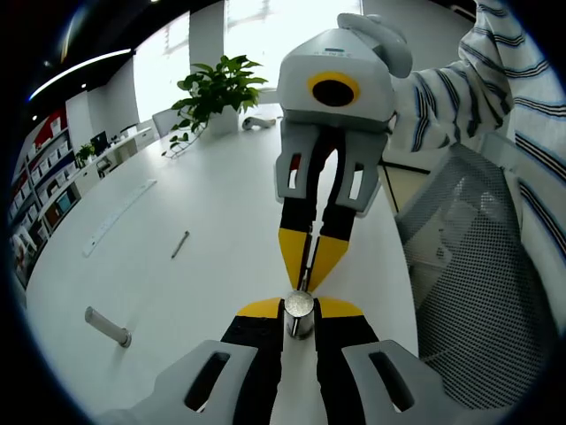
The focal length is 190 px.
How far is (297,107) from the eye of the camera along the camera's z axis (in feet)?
0.347

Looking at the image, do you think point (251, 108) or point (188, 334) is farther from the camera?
point (251, 108)

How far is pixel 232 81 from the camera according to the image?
572 millimetres

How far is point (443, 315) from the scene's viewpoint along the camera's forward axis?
0.151 meters

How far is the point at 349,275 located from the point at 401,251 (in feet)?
0.277

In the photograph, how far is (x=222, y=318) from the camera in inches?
6.30

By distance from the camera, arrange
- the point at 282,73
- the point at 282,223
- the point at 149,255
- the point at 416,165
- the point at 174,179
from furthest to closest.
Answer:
1. the point at 416,165
2. the point at 174,179
3. the point at 149,255
4. the point at 282,223
5. the point at 282,73

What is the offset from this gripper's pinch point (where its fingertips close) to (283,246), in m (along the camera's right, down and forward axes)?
(-0.013, -0.037, 0.018)

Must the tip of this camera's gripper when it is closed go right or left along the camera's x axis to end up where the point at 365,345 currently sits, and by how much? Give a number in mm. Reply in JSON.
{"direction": "right", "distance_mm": 23}

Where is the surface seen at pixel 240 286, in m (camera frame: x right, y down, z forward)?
(-0.061, 0.077, 0.191)

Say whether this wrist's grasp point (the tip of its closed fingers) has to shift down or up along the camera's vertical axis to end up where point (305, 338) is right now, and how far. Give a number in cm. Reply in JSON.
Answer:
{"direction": "down", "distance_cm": 5.4}

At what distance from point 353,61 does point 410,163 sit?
97.17 inches

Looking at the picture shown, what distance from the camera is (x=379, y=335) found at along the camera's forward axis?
0.142 m

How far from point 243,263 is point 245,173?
9.39 inches

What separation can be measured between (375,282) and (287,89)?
0.660 feet

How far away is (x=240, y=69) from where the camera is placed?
1.883 feet

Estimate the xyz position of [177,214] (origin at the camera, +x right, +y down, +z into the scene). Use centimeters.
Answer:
(-21.6, -0.3, 29.1)

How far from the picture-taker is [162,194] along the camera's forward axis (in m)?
0.352

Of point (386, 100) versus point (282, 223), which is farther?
point (282, 223)

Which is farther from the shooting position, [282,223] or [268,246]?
[268,246]

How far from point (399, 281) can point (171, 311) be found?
267mm

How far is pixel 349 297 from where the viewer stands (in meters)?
0.178

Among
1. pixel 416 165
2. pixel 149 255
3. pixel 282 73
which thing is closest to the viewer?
pixel 282 73

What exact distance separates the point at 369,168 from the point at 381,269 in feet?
0.441

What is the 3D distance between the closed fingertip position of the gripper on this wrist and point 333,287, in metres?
0.084

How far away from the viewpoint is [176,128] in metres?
0.598

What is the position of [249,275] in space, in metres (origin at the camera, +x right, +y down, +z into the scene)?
(-0.053, 0.068, 0.202)
